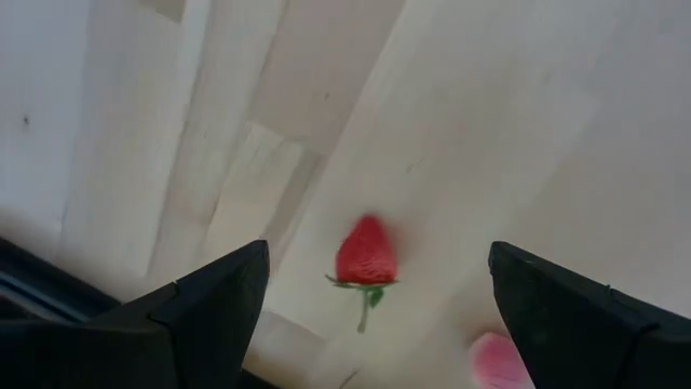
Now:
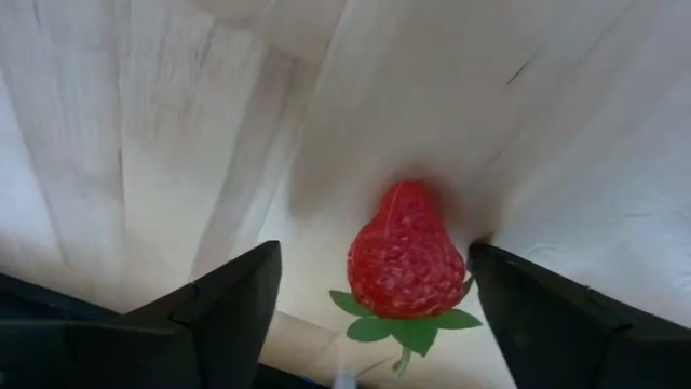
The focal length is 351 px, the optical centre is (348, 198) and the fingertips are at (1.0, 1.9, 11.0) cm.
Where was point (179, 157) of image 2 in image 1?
[247, 207]
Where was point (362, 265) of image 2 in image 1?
[341, 261]
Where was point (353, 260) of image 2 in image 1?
[337, 260]
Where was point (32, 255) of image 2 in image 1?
[129, 267]
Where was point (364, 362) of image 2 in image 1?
[345, 372]
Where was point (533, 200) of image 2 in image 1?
[432, 230]
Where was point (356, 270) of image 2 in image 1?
[339, 264]
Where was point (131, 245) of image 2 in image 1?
[201, 260]
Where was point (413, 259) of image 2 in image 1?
[369, 257]
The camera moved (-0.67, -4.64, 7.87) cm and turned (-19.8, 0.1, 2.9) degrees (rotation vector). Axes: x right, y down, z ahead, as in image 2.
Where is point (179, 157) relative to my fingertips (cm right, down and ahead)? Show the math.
In image 1: (247, 207)
Lens distortion: small
Without the rotation = (247, 207) rotated by (19.8, -0.1, -2.9) degrees = (239, 87)
Parallax in y = 87 - 157 = -70 px
Pixels from centre = 87 - 198 = -111 px
Depth = (focal length · move down - pixels from centre · move ahead) / parallax = (351 · (-4.64) - (-111) · 7.87) / (-70) = (-1628.64 - (-873.57)) / (-70) = -755.07 / (-70) = 10.8 cm
Right of the camera = (x - centre x) · depth / focal length = (179 - 348) · 10.8 / 351 = -5.2 cm
Down from the camera = (y - centre y) · depth / focal length = (157 - 198) · 10.8 / 351 = -1.3 cm
From the fingertips = (right, down, depth) - fingertips = (-5.2, -1.3, 10.8) - (1.0, 1.9, 11.0) = (-6.2, -3.2, -0.2) cm
If I closed now, would that point be between the fingertips? no
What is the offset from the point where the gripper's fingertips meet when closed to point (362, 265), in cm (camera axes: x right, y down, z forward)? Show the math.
In image 1: (341, 261)
Lens distortion: small
Without the rotation = (341, 261) rotated by (19.8, -0.1, -2.9) degrees = (340, 139)
Parallax in y = 139 - 265 = -126 px
Pixels from centre = 139 - 198 = -59 px
Depth = (focal length · move down - pixels from centre · move ahead) / parallax = (351 · (-4.64) - (-59) · 7.87) / (-126) = (-1628.64 - (-464.33)) / (-126) = -1164.31 / (-126) = 9.2 cm
Right of the camera = (x - centre x) · depth / focal length = (362 - 348) · 9.2 / 351 = 0.4 cm
Down from the camera = (y - centre y) · depth / focal length = (265 - 198) · 9.2 / 351 = 1.8 cm
From the fingertips = (right, down, depth) - fingertips = (0.4, 1.8, 9.2) - (1.0, 1.9, 11.0) = (-0.6, -0.1, -1.8) cm
If I closed now, would that point be between the fingertips? yes
